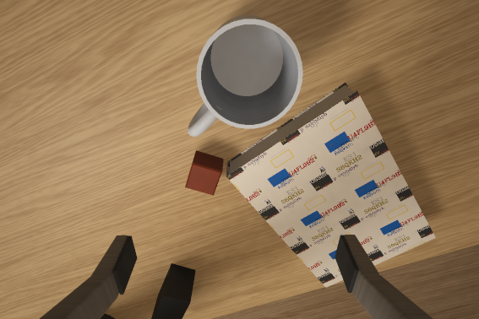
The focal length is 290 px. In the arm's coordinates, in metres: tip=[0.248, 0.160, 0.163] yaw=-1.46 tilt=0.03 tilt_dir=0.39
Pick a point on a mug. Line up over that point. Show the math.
Mug: at (247, 75)
Spot straight below the gripper: (238, 103)
Offset right in the image ≈ 0.008 m
Offset up in the image ≈ 0.026 m
Image right, in the arm's axes = (cos(yaw), sin(yaw)) = (cos(-1.46), sin(-1.46)) = (0.111, -0.994)
Image up, in the arm's axes = (-sin(yaw), cos(yaw)) = (0.994, 0.111)
Move = offset right * image right + offset up * image up = 0.008 * (0.111, -0.994) + 0.026 * (0.994, 0.111) = (0.027, -0.005) m
Goal = tip + move = (0.248, 0.160) + (0.027, -0.005) = (0.275, 0.155) m
Length of the move = sqrt(0.027^2 + (-0.005)^2) = 0.027 m
Lined up already (within 0.02 m)? 0.027 >= 0.02, so no
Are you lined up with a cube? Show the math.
Cube: at (204, 173)
Spot straight below the gripper: (238, 103)
Offset right in the image ≈ -0.034 m
Offset up in the image ≈ -0.063 m
Image right, in the arm's axes = (cos(yaw), sin(yaw)) = (cos(-1.46), sin(-1.46)) = (0.111, -0.994)
Image up, in the arm's axes = (-sin(yaw), cos(yaw)) = (0.994, 0.111)
Move = offset right * image right + offset up * image up = -0.034 * (0.111, -0.994) + (-0.063) * (0.994, 0.111) = (-0.066, 0.027) m
Goal = tip + move = (0.248, 0.160) + (-0.066, 0.027) = (0.182, 0.187) m
Length of the move = sqrt((-0.066)^2 + 0.027^2) = 0.071 m
Lined up (within 0.02 m)? 0.071 >= 0.02, so no
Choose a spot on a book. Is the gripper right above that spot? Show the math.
Book: at (330, 186)
Spot straight below the gripper: (238, 103)
Offset right in the image ≈ 0.094 m
Offset up in the image ≈ -0.077 m
Image right, in the arm's axes = (cos(yaw), sin(yaw)) = (cos(-1.46), sin(-1.46)) = (0.111, -0.994)
Image up, in the arm's axes = (-sin(yaw), cos(yaw)) = (0.994, 0.111)
Move = offset right * image right + offset up * image up = 0.094 * (0.111, -0.994) + (-0.077) * (0.994, 0.111) = (-0.066, -0.102) m
Goal = tip + move = (0.248, 0.160) + (-0.066, -0.102) = (0.182, 0.058) m
Length of the move = sqrt((-0.066)^2 + (-0.102)^2) = 0.121 m
Lined up (within 0.02 m)? 0.121 >= 0.02, so no
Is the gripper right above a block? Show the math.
Block: at (173, 299)
Spot straight below the gripper: (238, 103)
Offset right in the image ≈ -0.080 m
Offset up in the image ≈ -0.228 m
Image right, in the arm's axes = (cos(yaw), sin(yaw)) = (cos(-1.46), sin(-1.46)) = (0.111, -0.994)
Image up, in the arm's axes = (-sin(yaw), cos(yaw)) = (0.994, 0.111)
Move = offset right * image right + offset up * image up = -0.080 * (0.111, -0.994) + (-0.228) * (0.994, 0.111) = (-0.236, 0.054) m
Goal = tip + move = (0.248, 0.160) + (-0.236, 0.054) = (0.012, 0.214) m
Length of the move = sqrt((-0.236)^2 + 0.054^2) = 0.242 m
Lined up (within 0.02 m)? 0.242 >= 0.02, so no
